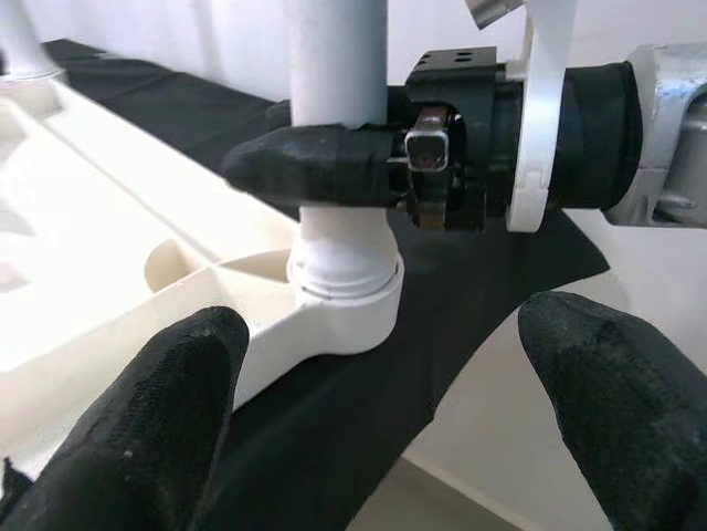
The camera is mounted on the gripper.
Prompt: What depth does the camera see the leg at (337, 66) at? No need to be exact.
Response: About 15 cm.

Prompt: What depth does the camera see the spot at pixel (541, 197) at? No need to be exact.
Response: About 14 cm.

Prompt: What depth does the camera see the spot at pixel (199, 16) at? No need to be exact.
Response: About 65 cm.

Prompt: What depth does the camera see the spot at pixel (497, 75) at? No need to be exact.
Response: About 14 cm.

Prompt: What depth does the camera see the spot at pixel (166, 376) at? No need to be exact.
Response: About 7 cm.

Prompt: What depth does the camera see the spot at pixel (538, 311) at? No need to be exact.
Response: About 10 cm.

